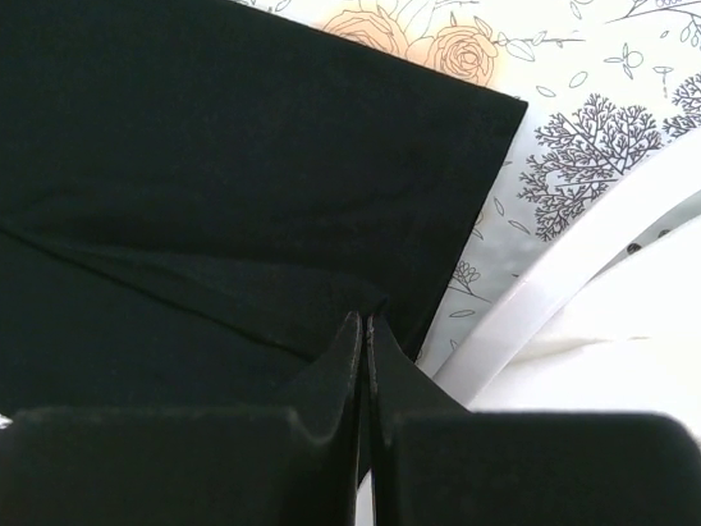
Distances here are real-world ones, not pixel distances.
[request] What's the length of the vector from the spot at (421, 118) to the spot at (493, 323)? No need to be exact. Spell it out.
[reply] ten centimetres
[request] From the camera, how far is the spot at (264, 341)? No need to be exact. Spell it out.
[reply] twenty-four centimetres
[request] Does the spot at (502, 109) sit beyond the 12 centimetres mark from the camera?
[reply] yes
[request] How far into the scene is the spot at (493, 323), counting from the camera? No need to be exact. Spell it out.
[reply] thirteen centimetres
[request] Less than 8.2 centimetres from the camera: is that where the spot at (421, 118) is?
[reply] no
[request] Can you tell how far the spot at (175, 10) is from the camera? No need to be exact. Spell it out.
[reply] twenty-one centimetres
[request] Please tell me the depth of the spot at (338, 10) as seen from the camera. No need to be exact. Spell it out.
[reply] twenty centimetres
